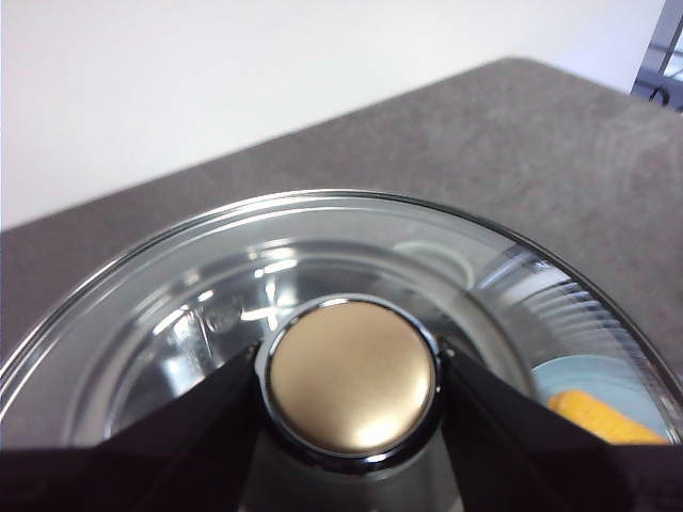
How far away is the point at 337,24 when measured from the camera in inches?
27.56

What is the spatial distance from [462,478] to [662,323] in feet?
1.485

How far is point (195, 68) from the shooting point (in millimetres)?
613

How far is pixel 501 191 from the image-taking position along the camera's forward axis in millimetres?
626

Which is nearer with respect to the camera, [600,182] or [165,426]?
[165,426]

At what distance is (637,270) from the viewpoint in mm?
518

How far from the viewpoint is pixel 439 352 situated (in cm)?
11.7

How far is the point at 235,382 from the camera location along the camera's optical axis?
103 millimetres

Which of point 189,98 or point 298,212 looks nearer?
point 298,212

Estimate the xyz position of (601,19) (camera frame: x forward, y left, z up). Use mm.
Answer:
(1122, -581, 548)

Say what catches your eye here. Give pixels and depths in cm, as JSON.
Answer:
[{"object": "knob", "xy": [352, 389], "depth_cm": 10.0}]

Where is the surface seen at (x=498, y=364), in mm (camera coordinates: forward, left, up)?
(178, -55, -39)

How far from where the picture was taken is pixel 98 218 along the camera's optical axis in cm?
58.9

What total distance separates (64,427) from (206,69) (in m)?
0.558

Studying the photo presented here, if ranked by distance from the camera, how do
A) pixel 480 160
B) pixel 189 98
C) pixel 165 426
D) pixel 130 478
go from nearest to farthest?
pixel 130 478 < pixel 165 426 < pixel 189 98 < pixel 480 160

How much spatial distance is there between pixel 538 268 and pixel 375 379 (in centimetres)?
11.2

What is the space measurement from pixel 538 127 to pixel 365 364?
74.2 centimetres

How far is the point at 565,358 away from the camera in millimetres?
179
